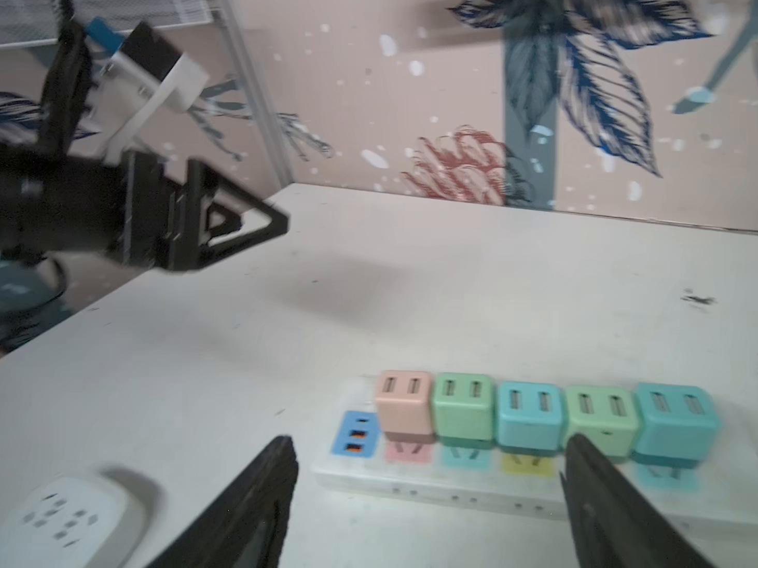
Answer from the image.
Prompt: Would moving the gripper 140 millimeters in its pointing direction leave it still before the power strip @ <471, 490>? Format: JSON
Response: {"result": false}

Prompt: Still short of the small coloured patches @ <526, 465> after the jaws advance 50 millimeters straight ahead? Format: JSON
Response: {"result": true}

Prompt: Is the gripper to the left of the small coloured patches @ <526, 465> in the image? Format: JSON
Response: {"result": true}

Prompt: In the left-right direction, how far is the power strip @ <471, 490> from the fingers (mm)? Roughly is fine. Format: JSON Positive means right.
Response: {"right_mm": 29}

